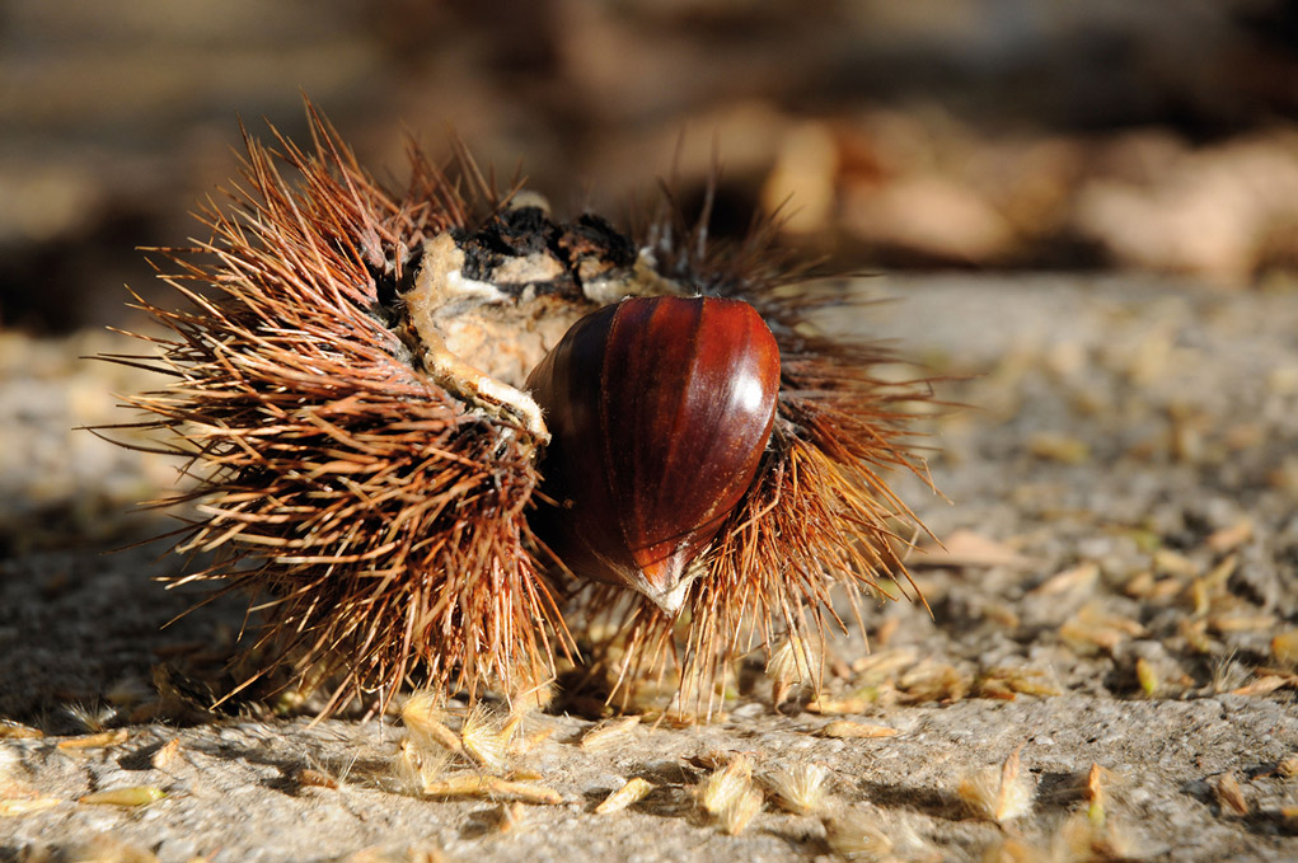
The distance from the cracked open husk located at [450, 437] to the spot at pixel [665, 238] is 4.5cm.
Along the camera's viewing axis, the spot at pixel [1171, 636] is 15.9cm out.
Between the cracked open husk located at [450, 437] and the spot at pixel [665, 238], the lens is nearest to the cracked open husk located at [450, 437].
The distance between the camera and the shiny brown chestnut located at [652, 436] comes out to 12.8cm.
